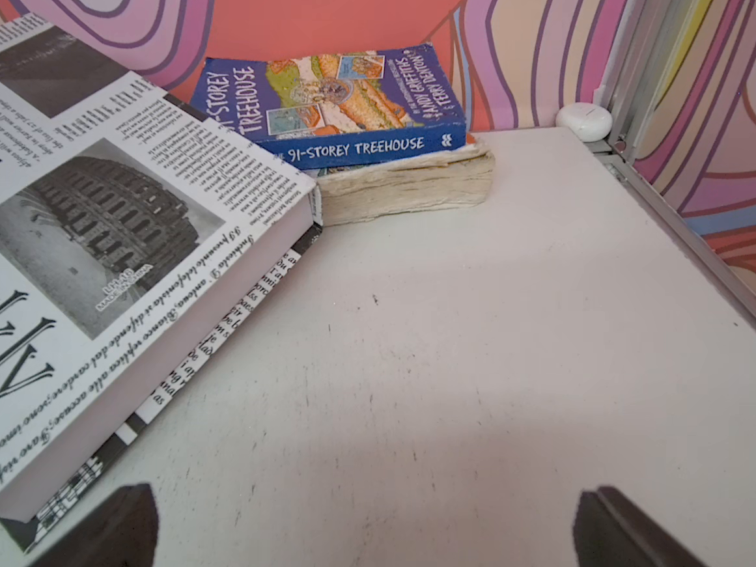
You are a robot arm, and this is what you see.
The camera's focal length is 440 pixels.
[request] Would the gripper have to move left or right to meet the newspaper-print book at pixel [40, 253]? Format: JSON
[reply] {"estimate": "left"}
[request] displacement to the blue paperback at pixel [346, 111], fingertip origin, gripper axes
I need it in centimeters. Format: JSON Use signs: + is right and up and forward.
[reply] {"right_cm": -2.4, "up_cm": 3.7, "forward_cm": 27.1}
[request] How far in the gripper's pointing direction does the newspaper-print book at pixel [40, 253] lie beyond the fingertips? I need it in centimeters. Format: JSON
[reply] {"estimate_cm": 11.2}
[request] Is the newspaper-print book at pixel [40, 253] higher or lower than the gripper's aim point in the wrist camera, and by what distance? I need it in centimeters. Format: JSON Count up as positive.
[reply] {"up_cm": 0.4}
